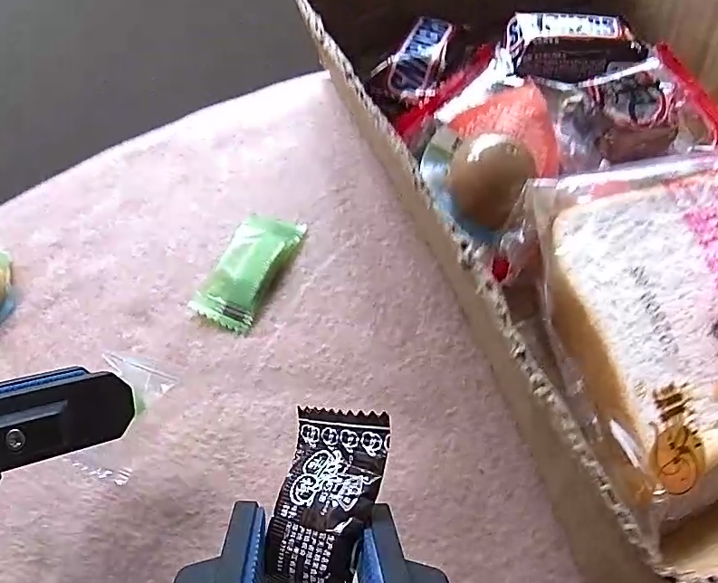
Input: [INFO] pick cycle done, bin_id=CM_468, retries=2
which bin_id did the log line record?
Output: The log recorded bin_id CM_468.
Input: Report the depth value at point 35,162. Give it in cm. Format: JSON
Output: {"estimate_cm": 69.0}
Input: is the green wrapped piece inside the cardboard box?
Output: No, it's lying on the pink fabric outside the box.
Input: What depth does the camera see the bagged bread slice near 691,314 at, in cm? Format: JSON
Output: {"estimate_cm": 12.2}
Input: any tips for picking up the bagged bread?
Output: Grip it gently or lift it by the loose plastic, since the bread squashes easily.
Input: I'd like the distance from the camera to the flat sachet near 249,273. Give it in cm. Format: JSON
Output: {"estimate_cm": 19.8}
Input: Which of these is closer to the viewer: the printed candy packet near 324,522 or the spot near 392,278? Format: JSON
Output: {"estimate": "printed candy packet"}
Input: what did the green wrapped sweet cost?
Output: I can't tell its price from the photo.
